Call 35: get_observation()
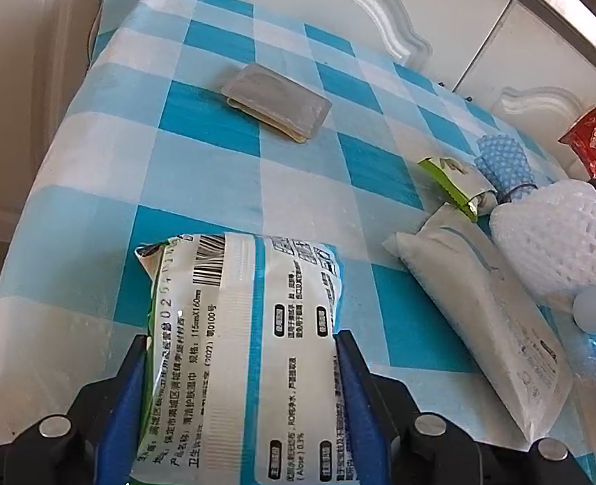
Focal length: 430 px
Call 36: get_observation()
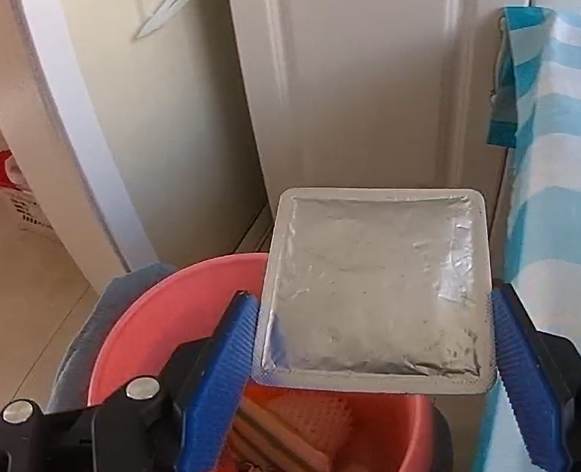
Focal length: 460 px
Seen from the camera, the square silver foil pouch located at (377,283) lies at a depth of 0.122 m.
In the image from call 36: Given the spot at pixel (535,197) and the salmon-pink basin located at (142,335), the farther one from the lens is the salmon-pink basin located at (142,335).
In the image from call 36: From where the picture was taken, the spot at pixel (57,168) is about 0.559 m away.
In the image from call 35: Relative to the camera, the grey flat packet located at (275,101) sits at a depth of 0.259 m.
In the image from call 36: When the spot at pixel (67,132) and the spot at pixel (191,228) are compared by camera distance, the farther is the spot at pixel (191,228).
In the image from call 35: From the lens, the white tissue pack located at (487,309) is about 0.203 m away.
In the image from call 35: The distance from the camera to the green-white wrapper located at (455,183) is 0.280 m.
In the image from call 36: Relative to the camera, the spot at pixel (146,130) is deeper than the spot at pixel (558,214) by 0.440 m.
